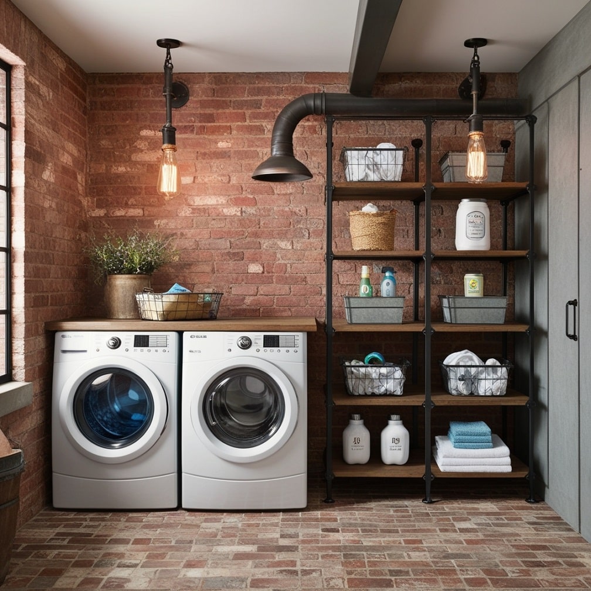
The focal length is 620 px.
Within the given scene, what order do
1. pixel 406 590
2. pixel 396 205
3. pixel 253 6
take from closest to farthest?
pixel 406 590 < pixel 253 6 < pixel 396 205

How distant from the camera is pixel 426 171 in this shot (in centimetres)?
342

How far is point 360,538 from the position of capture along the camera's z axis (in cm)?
286

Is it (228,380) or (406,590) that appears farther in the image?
(228,380)

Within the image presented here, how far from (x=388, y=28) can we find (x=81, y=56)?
1849 mm

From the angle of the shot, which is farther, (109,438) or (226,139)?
(226,139)

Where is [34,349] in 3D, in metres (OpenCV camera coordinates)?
(-1.33, 0.28, 3.13)

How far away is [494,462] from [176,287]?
197 cm

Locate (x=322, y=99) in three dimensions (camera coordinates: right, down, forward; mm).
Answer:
(159, -1164, 3662)

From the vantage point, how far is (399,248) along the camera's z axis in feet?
12.5

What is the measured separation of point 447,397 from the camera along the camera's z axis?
3412 mm

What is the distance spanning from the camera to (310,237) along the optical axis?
3846 millimetres

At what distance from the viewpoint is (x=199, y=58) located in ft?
11.8

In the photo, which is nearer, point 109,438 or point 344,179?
point 109,438

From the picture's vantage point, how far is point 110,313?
3.53 metres

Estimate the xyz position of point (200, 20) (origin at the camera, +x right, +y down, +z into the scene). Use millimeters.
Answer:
(-479, -1384, 3092)

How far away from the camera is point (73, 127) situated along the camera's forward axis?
12.0ft

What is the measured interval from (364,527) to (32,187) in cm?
238

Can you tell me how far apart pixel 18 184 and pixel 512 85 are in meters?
2.93

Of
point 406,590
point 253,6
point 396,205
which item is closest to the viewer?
point 406,590

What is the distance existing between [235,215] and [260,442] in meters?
1.44

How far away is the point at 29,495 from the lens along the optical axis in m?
3.11

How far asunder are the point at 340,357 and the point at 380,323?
31 centimetres
